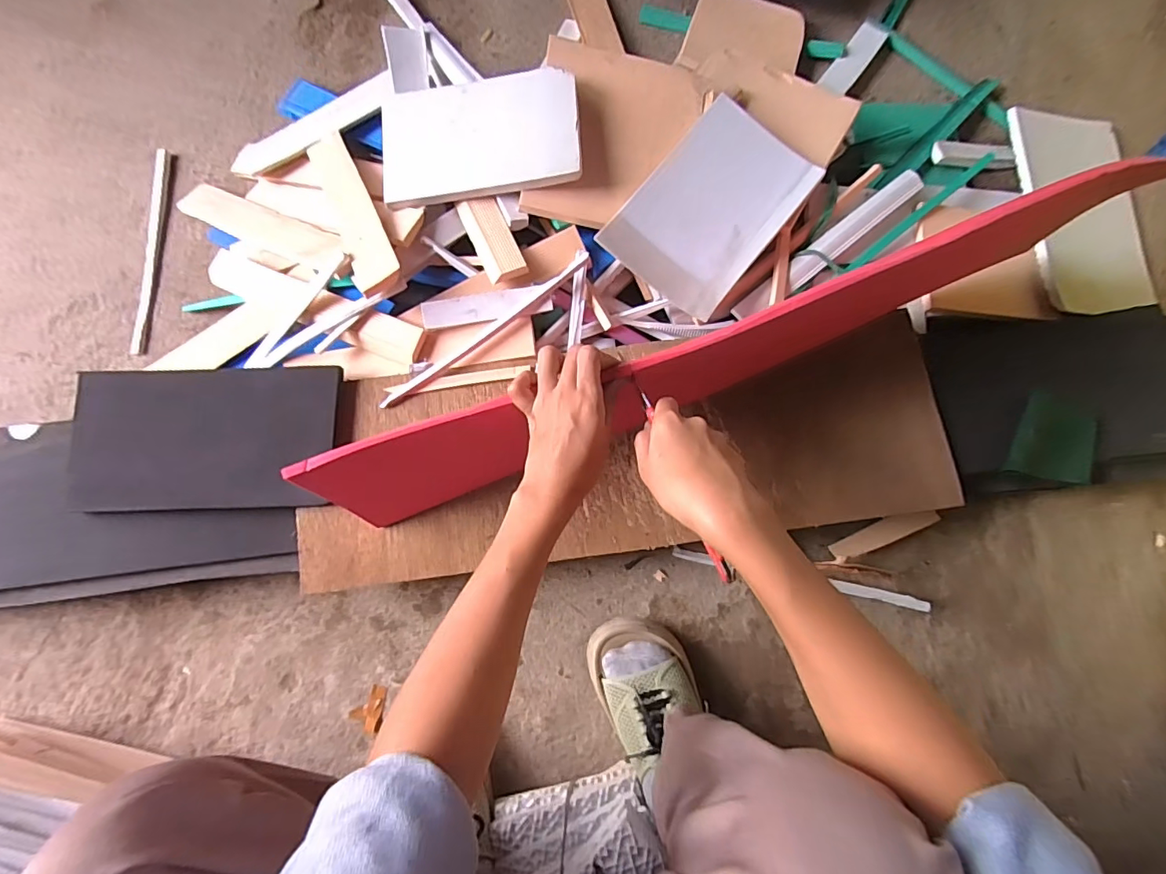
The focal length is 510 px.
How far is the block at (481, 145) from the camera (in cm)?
57.3
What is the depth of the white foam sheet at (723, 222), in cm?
56.9
